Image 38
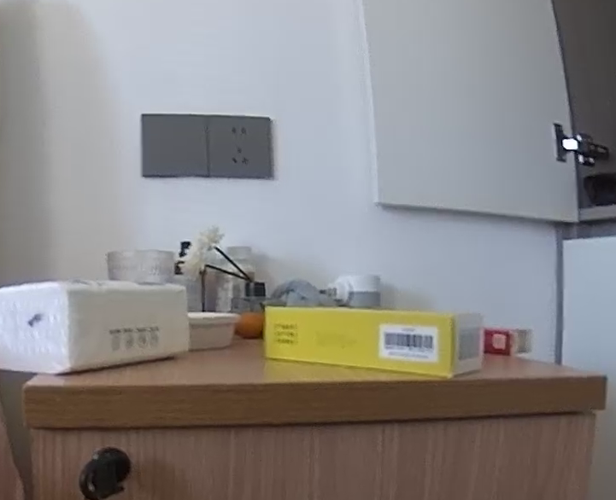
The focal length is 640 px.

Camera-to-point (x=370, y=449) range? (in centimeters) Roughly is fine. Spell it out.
thirty-eight centimetres

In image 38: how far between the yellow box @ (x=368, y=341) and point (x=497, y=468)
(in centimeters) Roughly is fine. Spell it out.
thirteen centimetres

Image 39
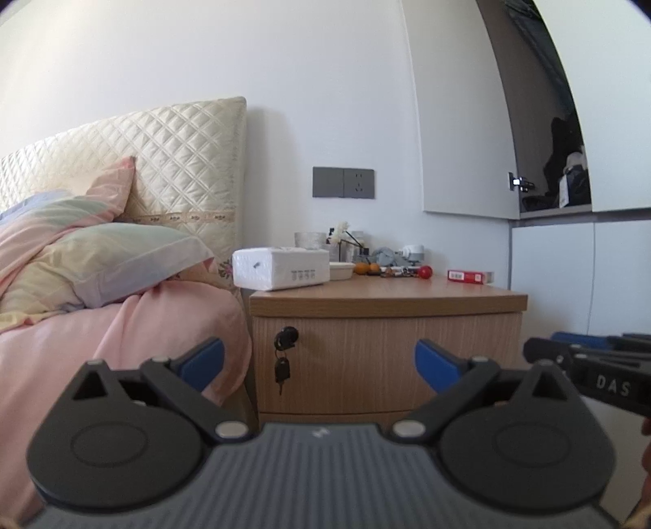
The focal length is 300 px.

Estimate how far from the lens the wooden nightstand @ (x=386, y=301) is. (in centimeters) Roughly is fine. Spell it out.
thirty-seven centimetres

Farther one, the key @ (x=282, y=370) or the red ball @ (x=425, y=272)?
the red ball

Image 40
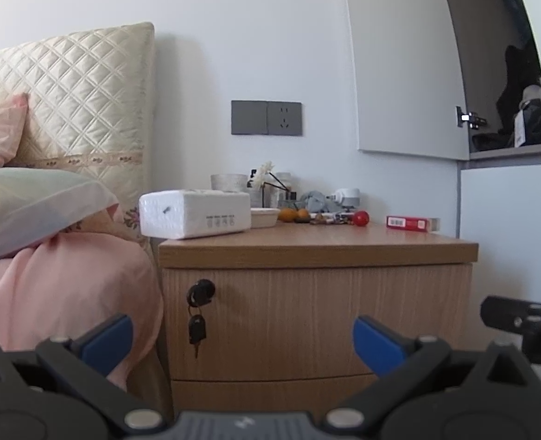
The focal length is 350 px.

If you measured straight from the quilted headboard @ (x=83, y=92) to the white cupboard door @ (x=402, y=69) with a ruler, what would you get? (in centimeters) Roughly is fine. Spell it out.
seventy-nine centimetres

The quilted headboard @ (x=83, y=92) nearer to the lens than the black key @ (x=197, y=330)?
no

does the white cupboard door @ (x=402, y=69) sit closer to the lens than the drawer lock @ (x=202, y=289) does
no

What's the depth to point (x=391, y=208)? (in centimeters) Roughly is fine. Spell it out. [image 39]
eighty-two centimetres

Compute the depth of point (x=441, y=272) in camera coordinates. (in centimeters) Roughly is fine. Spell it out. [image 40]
thirty-nine centimetres

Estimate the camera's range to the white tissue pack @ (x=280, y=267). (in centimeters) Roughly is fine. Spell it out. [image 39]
forty-one centimetres

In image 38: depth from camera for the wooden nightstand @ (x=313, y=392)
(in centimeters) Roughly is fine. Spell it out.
thirty-six centimetres

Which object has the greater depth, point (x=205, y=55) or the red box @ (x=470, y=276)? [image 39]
point (x=205, y=55)

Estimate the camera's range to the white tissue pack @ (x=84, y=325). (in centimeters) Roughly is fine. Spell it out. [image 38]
thirty-eight centimetres

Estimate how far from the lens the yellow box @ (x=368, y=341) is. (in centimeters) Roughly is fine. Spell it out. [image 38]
forty-three centimetres

